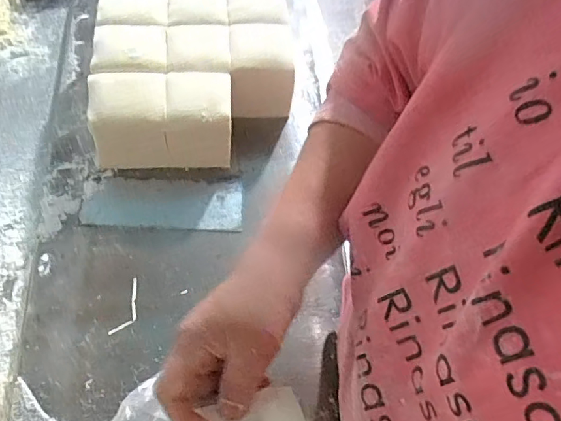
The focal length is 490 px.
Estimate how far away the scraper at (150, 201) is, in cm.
61.1
